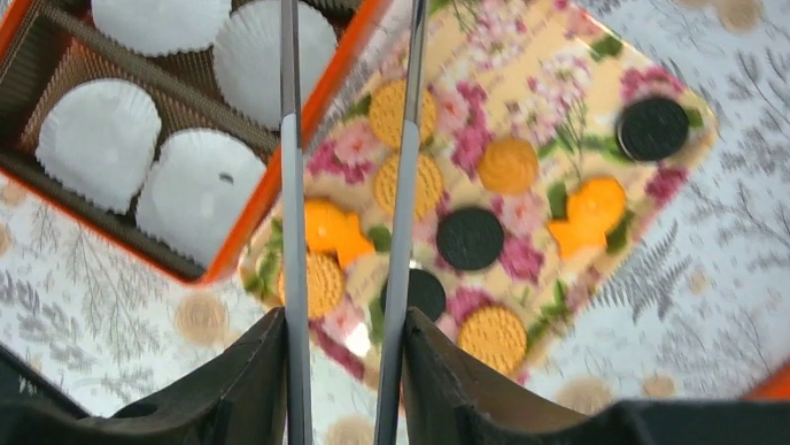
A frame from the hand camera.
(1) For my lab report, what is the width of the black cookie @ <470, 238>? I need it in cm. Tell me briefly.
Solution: The real-world width of the black cookie @ <470, 238> is close to 4.6 centimetres.
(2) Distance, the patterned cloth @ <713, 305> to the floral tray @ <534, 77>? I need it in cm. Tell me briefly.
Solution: As the crow flies, the patterned cloth @ <713, 305> to the floral tray @ <534, 77> is 20.8 centimetres.
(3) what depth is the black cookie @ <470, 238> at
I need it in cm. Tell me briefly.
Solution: The distance from the camera to the black cookie @ <470, 238> is 34.2 centimetres.
